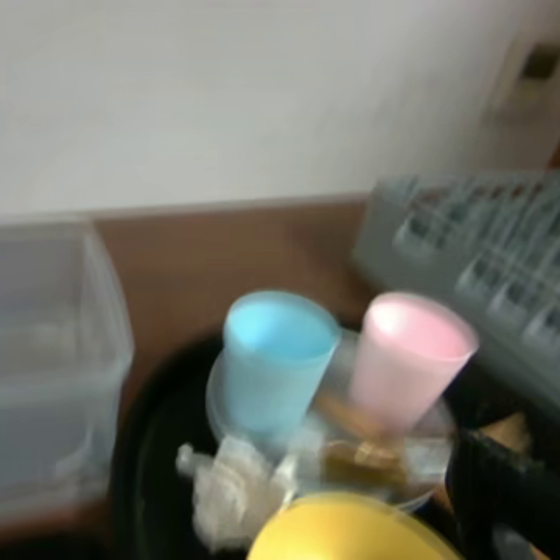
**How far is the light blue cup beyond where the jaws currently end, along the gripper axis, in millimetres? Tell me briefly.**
Close to 256 mm.

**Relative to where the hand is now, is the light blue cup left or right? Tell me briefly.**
The light blue cup? right.

